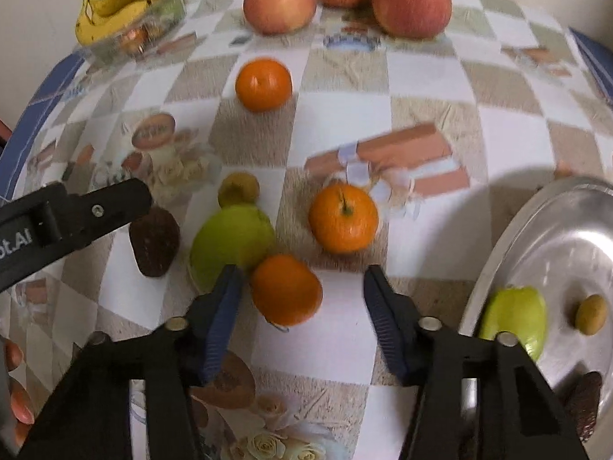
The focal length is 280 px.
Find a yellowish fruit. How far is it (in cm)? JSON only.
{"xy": [239, 188], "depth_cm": 15.7}
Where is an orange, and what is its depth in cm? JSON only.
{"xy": [287, 294], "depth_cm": 12.0}
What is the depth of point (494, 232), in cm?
13.8
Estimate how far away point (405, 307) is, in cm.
8.4
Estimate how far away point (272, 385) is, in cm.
12.9
